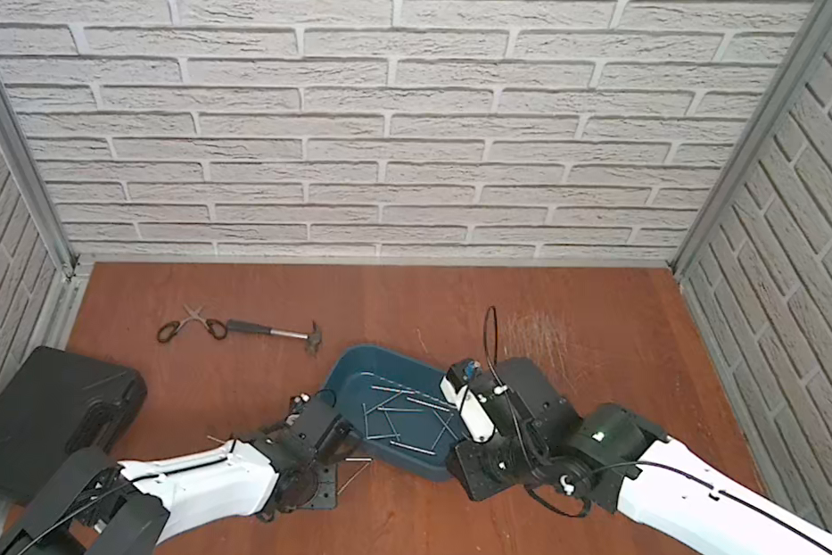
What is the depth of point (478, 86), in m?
0.997
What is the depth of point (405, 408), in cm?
102.7
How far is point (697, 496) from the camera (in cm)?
49.6
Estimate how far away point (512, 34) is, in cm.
93.2
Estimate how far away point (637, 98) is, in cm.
100.8
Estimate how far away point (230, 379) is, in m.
1.067
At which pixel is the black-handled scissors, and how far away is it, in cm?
(168, 332), 112.0 cm
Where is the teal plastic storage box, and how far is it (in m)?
(403, 410), 1.022 m
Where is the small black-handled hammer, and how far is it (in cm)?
(313, 338), 110.3 cm
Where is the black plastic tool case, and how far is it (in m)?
(56, 402), 0.965 m
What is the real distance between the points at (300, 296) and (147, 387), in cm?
31.3
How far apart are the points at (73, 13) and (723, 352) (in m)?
1.189
